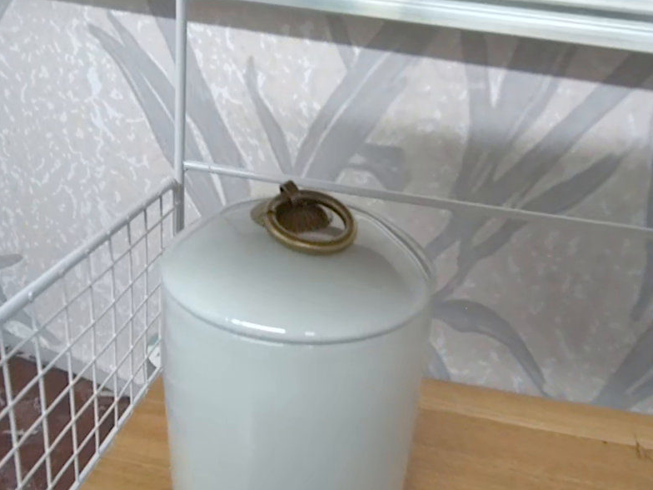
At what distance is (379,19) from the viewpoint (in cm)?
39.3

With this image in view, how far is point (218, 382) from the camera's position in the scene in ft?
0.412

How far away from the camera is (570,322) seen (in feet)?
1.390

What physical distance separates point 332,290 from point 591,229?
1.040ft

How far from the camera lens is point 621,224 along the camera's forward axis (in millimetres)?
387

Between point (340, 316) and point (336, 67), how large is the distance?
1.042 ft

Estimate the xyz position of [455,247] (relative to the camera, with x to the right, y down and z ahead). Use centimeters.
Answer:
(9.8, 0.2, 43.5)

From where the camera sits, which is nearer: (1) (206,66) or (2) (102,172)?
(1) (206,66)

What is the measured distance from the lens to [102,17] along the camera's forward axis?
470 mm

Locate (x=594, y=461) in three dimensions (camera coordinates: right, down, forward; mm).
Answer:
(96, 73, 208)

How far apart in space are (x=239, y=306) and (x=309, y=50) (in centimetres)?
33.0

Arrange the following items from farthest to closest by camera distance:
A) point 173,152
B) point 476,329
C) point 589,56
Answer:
1. point 173,152
2. point 476,329
3. point 589,56

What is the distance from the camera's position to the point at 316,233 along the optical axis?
15.3cm

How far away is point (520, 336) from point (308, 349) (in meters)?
0.356

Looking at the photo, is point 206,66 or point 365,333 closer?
point 365,333

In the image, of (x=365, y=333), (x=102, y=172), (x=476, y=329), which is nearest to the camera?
(x=365, y=333)

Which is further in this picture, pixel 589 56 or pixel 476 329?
pixel 476 329

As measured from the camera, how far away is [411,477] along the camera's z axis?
19.4 cm

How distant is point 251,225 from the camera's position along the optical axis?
15.1 cm

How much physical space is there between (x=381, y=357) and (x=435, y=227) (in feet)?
1.014

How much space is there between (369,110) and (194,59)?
0.154m

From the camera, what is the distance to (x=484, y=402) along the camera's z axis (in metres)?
0.232

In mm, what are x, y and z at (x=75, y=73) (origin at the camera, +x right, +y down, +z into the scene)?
(-230, -145, 501)
